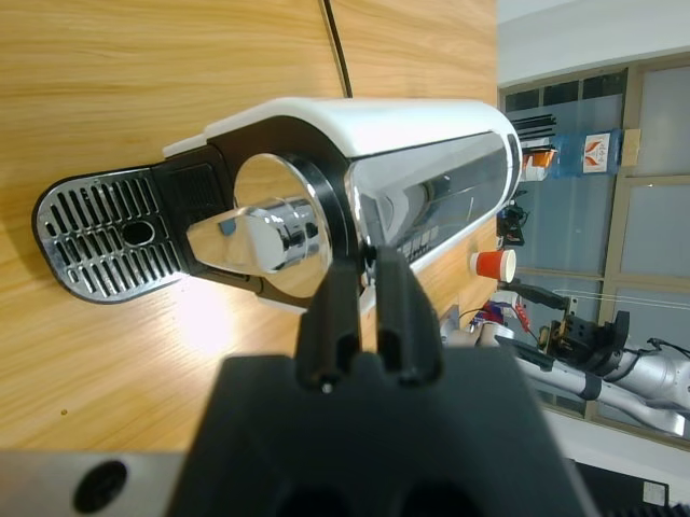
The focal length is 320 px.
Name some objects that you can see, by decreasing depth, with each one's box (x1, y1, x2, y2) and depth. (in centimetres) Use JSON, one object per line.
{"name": "red paper cup", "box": [470, 250, 516, 282], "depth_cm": 74.6}
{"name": "white coffee machine", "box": [34, 98, 522, 308], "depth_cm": 18.7}

